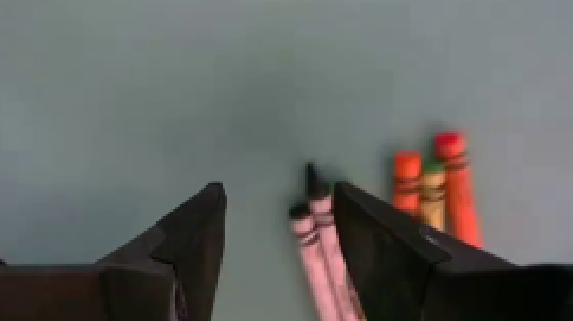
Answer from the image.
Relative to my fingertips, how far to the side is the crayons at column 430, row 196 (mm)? 62 right
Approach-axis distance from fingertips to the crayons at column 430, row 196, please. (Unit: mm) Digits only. 20
